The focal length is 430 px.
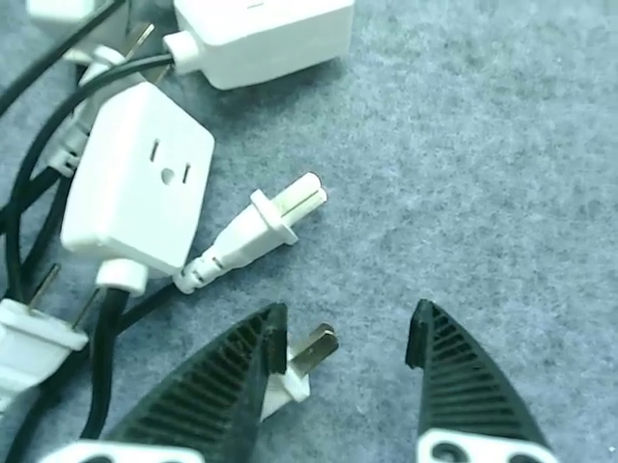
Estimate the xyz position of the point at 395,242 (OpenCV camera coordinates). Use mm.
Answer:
(25, 4, 146)

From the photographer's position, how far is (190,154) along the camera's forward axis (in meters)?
0.127

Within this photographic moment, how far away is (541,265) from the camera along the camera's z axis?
0.149 metres

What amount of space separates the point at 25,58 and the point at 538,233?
18.1 cm

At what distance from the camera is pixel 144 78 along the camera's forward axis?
0.129m

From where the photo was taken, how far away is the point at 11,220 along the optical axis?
0.123m

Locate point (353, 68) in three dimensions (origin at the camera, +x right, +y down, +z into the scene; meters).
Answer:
(0.012, -0.057, 0.152)

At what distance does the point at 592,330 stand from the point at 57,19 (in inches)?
7.54

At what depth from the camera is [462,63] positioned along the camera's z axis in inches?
6.13

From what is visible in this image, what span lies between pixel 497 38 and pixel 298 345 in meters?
0.129

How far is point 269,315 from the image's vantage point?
11.6cm

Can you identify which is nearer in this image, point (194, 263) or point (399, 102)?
point (194, 263)

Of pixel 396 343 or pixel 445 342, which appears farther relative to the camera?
pixel 396 343

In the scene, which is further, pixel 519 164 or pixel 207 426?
pixel 519 164

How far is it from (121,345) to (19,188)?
0.054 meters

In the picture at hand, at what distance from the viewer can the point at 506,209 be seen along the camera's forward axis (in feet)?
0.493

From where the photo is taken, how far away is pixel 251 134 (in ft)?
0.478
